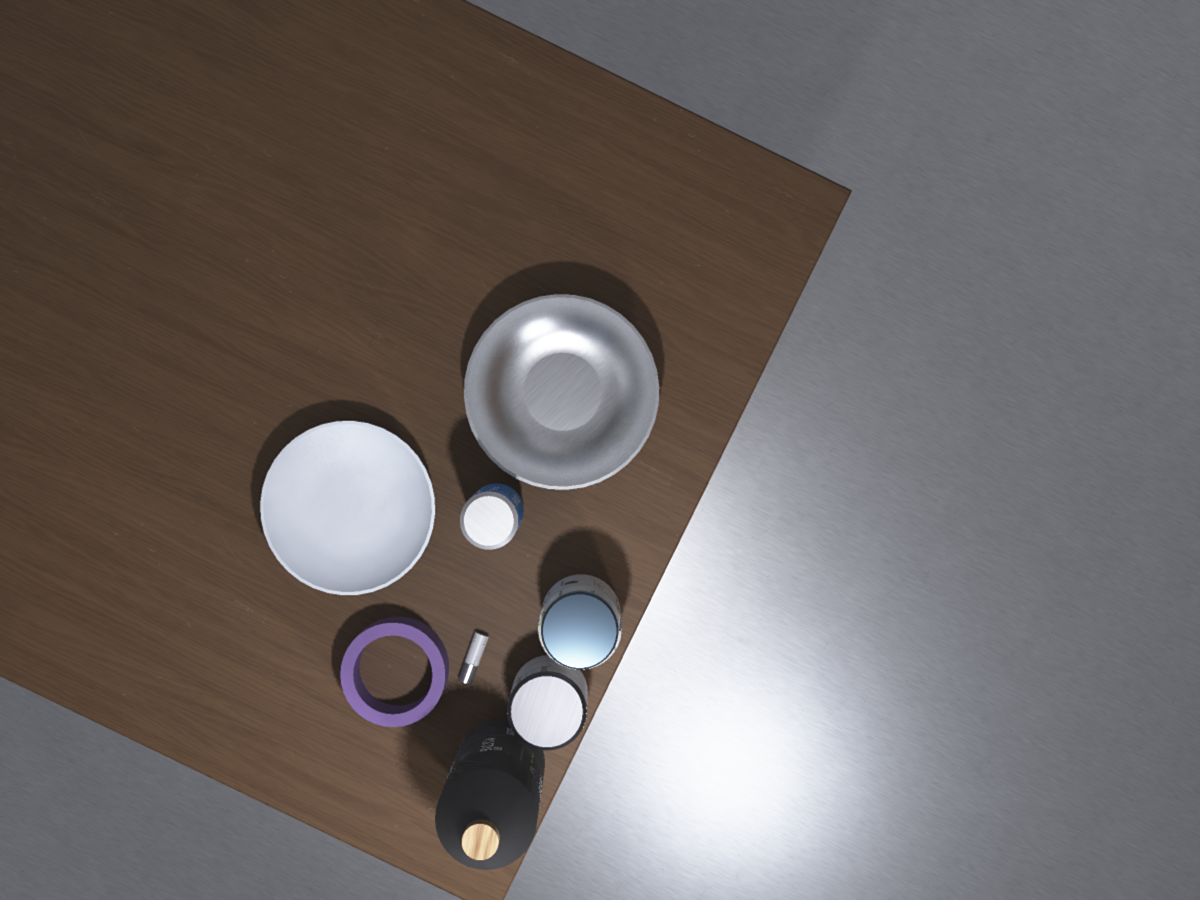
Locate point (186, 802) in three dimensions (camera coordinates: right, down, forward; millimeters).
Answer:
(-595, 507, 2701)

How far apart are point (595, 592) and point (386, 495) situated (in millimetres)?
246

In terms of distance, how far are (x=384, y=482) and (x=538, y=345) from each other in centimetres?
20.1

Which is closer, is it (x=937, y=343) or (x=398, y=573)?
(x=398, y=573)

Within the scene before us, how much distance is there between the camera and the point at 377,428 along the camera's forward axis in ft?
5.902

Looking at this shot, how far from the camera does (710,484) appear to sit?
2682mm

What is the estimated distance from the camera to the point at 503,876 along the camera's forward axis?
1852 mm

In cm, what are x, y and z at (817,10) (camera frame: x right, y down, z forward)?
(30.8, -62.2, 265.5)

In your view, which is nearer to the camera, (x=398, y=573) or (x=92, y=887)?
(x=398, y=573)

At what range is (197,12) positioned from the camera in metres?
1.818

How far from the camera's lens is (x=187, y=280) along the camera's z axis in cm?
182.9

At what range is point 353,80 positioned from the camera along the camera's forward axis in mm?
1821

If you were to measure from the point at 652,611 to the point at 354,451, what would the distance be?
94.6 cm

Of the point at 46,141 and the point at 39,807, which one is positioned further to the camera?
the point at 39,807

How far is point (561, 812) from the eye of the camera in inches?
106.36

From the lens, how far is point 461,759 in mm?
1697

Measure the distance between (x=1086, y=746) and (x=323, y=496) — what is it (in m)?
1.353
